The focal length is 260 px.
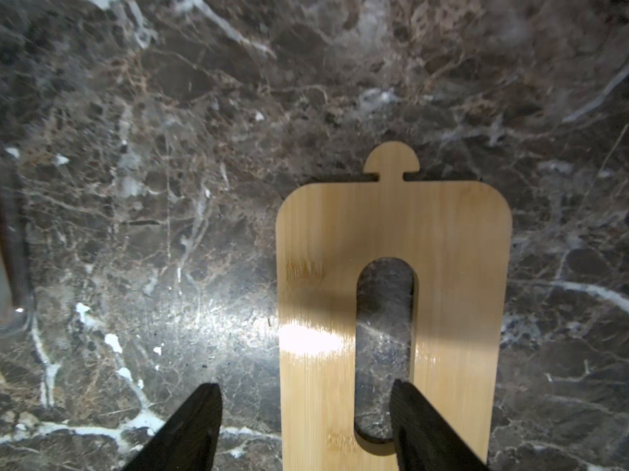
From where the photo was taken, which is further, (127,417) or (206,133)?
(127,417)

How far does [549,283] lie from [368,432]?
0.402 ft

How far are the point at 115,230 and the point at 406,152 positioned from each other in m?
0.159

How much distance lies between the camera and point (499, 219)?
0.129 metres

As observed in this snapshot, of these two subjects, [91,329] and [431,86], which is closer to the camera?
[431,86]

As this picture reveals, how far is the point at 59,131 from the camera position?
0.448 feet

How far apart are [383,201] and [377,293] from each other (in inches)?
1.80

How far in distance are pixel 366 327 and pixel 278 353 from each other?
0.052 metres

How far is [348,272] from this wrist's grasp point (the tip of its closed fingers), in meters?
0.058

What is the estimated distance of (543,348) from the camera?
0.469 feet

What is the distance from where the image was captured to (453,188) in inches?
5.02

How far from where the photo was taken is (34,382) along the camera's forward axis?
0.157 m

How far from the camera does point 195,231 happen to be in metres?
0.141

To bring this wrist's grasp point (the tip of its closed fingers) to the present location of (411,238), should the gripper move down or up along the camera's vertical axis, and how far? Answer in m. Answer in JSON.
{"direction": "up", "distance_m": 0.051}

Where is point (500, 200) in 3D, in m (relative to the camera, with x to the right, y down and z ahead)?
(0.086, -0.015, 0.128)

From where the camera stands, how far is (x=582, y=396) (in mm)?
145

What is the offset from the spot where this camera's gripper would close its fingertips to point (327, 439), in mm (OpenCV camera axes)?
(11, 54, 53)

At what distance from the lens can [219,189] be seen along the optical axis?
5.43 inches

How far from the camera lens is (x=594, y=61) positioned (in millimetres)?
126

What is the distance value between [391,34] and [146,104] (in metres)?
0.125

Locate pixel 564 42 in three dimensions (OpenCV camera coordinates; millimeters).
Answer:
(110, -80, 125)

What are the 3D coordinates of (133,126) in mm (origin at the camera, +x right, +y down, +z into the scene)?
(-95, -53, 135)

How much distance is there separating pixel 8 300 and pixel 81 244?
0.054 m

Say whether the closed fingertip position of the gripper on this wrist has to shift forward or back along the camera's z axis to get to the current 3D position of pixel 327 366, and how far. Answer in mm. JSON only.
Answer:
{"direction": "forward", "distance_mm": 48}

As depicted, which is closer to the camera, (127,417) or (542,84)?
(542,84)
